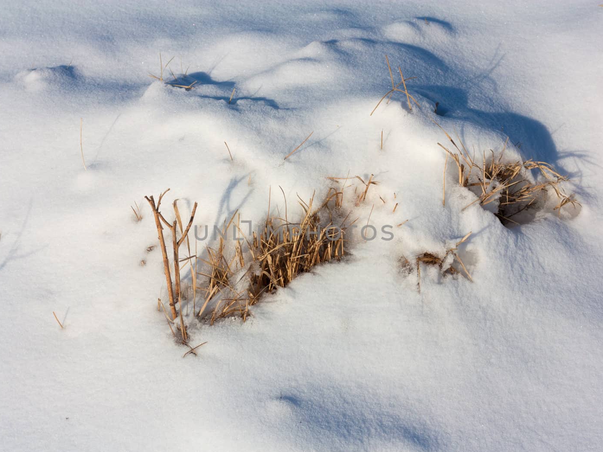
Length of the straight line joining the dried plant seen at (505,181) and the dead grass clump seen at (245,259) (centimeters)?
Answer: I'd say 56.0 centimeters.
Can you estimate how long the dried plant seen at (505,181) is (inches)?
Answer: Roughly 11.8 inches at its longest.
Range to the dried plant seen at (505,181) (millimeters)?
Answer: Estimated at 1132 millimeters.
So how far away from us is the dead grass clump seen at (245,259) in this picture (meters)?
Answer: Its depth is about 1.081 meters.
